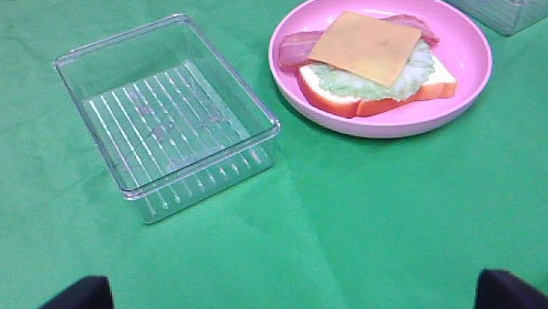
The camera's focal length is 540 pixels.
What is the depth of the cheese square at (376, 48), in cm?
54.0
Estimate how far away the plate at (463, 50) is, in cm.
50.6
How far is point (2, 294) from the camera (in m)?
0.397
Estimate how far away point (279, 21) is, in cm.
60.8
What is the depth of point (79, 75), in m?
0.515
